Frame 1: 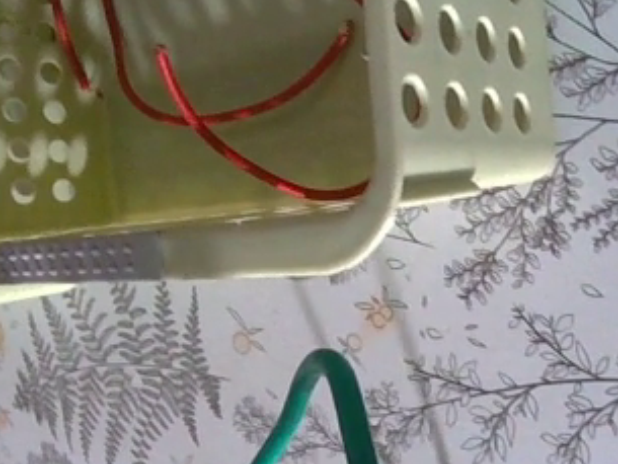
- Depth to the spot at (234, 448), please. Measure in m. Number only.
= 0.291
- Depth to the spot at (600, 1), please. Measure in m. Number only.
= 0.185
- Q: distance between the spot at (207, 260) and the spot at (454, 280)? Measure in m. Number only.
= 0.085
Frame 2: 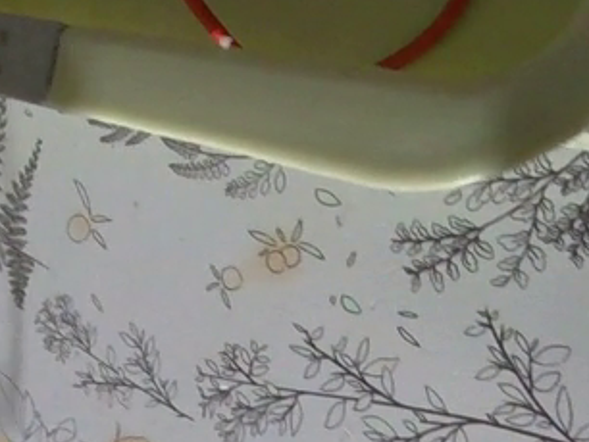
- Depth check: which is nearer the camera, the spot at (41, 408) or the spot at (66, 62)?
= spot at (66, 62)
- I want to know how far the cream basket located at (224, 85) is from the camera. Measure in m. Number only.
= 0.079
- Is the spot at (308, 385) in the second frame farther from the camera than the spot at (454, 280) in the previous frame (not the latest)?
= no
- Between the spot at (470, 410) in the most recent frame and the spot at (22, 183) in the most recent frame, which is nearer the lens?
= spot at (470, 410) in the most recent frame
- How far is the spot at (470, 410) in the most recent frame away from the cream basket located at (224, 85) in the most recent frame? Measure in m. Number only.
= 0.095
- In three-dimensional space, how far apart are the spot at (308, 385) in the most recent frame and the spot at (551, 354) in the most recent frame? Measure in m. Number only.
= 0.051
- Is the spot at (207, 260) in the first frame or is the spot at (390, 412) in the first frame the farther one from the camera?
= spot at (390, 412) in the first frame
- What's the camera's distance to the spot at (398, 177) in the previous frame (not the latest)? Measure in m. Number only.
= 0.129
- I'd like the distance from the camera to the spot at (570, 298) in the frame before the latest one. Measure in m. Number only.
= 0.197
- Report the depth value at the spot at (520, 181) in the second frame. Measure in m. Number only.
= 0.147
